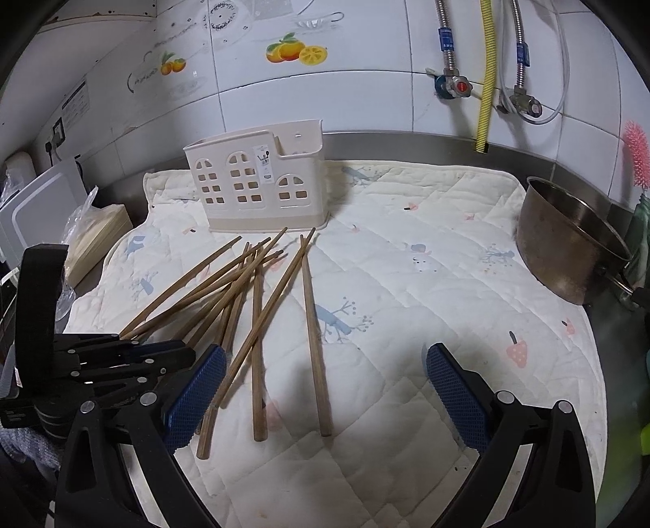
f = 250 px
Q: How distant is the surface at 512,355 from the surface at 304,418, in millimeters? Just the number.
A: 179
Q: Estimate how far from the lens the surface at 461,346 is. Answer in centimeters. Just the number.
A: 18.0
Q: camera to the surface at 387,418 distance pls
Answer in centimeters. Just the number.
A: 14.7
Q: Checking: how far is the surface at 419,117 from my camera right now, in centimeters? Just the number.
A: 32.9
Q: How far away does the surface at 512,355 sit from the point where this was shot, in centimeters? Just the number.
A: 16.2
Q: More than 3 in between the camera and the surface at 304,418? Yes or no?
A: Yes.
